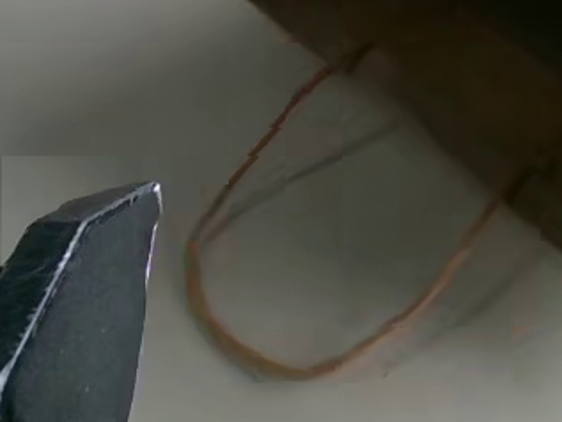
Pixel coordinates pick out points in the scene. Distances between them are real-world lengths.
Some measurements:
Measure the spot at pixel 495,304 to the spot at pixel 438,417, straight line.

3.6 cm

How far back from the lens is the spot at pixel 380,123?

23.8 cm

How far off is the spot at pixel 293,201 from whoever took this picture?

22.3 cm

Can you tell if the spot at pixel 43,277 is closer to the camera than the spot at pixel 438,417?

yes

